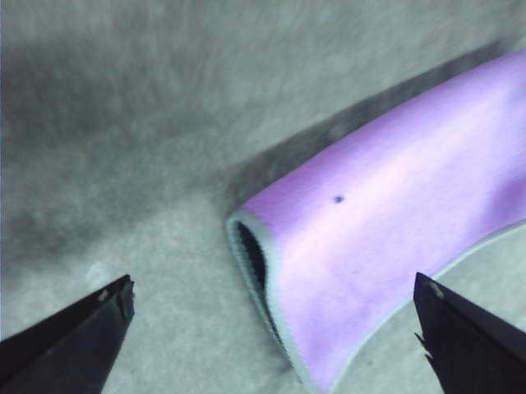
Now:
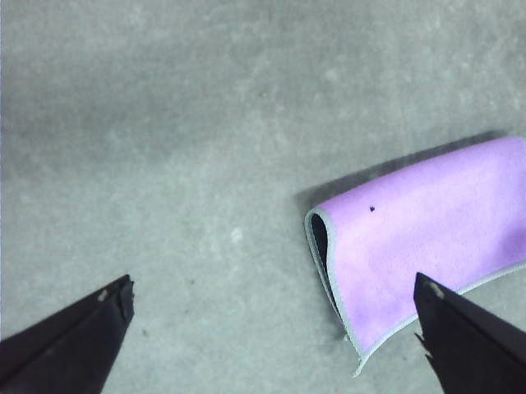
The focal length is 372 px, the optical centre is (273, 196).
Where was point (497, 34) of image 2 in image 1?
out of view
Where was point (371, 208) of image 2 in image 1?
[337, 199]
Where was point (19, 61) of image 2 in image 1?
out of view
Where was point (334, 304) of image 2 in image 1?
[278, 340]
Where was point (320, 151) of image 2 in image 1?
[246, 97]
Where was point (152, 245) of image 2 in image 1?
out of view
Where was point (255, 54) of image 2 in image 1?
out of view
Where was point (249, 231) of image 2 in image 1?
[122, 264]
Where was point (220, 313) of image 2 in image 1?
out of view
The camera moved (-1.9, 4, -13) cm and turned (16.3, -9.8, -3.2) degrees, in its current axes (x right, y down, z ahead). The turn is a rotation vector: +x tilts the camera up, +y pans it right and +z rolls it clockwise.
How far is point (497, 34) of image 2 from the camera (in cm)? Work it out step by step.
Match in image 1: out of view, so can't triangulate
Depth by eye ≈ 36.7 cm
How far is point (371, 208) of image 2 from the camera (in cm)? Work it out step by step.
Match in image 1: (337, 199)
Lens distortion: small
With the camera's turn undone = (337, 199) rotated by (-16.3, 9.8, 3.2) degrees = (407, 317)
Disparity in y = 317 − 208 = 109 px
Pixels from centre = 317 − 196 = 121 px
Depth = (focal length × move down − pixels from centre × move ahead) / disparity = (372 × 4 − 121 × (-13)) / 109 = (1488 − (-1573)) / 109 = 3061 / 109 = 28.1 cm
